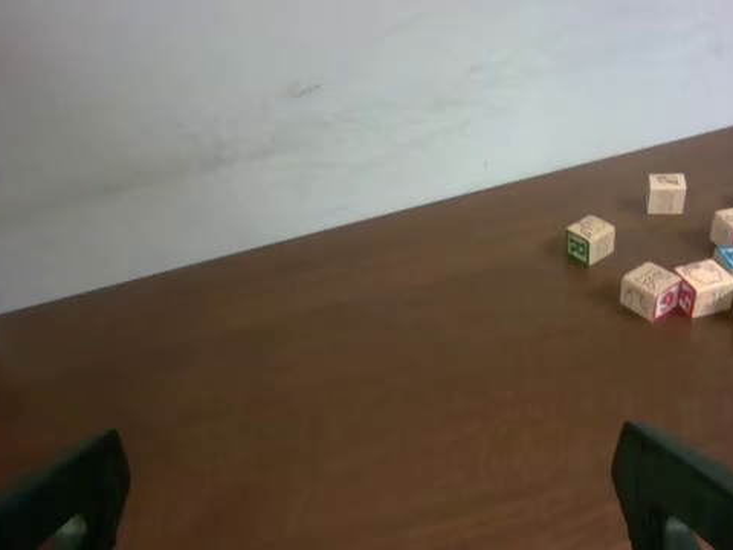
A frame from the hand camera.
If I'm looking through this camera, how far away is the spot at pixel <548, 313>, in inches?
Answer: About 16.3 inches.
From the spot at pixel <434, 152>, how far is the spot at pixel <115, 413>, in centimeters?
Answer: About 43.2 centimeters.
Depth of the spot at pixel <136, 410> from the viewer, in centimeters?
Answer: About 45.1 centimeters.
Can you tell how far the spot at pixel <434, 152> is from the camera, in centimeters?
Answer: About 58.4 centimeters.
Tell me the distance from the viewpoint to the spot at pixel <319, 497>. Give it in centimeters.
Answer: About 33.7 centimeters.
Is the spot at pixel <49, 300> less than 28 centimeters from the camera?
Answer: No.
